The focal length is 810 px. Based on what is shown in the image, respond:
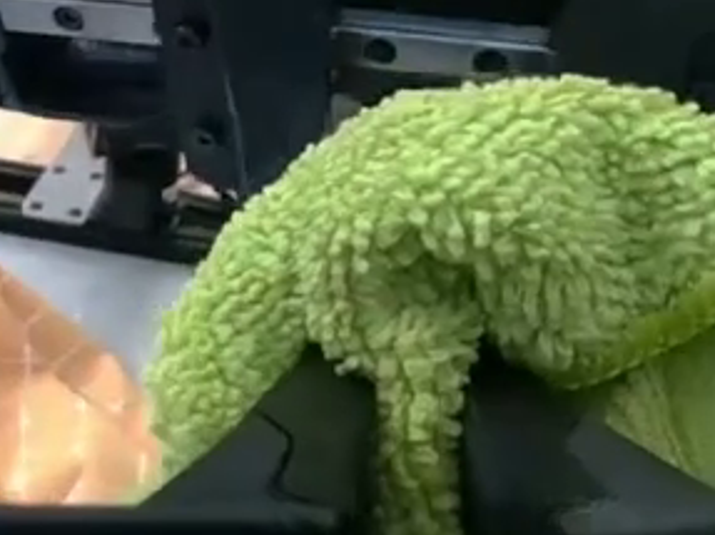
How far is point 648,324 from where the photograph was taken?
89 millimetres

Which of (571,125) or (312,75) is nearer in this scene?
(571,125)

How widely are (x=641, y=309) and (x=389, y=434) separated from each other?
31 mm

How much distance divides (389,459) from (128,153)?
590mm

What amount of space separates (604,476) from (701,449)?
4.2cm

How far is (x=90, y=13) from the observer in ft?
0.490

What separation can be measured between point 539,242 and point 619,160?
1.6cm

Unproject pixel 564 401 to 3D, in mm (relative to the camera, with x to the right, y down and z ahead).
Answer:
(20, 13, 80)

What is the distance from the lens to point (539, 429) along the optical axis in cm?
7.3

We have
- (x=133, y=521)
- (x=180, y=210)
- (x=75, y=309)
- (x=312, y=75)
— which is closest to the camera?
(x=133, y=521)

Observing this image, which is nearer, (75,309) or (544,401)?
(544,401)

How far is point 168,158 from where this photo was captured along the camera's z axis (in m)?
0.640

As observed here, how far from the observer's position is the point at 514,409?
7.7 cm

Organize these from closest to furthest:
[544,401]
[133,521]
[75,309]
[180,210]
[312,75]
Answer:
[133,521] < [544,401] < [312,75] < [75,309] < [180,210]

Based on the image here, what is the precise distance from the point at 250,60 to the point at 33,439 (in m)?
0.327

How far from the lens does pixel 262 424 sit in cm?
7.2

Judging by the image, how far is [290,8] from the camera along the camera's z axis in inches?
5.14

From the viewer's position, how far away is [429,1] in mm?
137

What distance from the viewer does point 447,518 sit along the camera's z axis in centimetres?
8.2

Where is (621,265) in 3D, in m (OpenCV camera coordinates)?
(0.028, 0.000, 0.088)

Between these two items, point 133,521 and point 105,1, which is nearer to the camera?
point 133,521

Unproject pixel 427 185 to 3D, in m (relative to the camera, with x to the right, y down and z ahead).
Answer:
(0.007, -0.009, 0.084)

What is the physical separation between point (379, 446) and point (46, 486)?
12.77 inches
